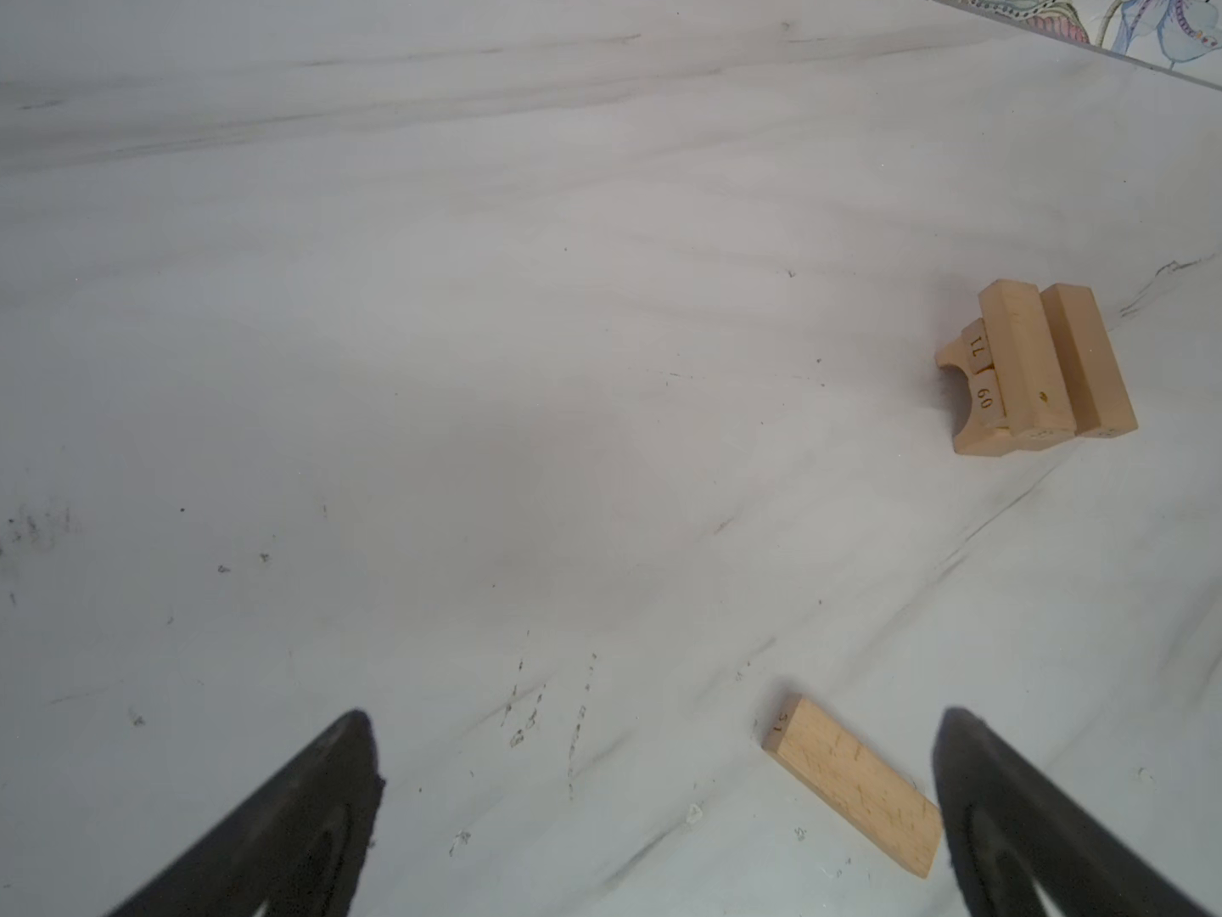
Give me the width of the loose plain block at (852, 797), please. 2.8 centimetres
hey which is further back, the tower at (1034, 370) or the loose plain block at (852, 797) The tower
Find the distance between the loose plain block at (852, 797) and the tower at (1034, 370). 19.7 centimetres
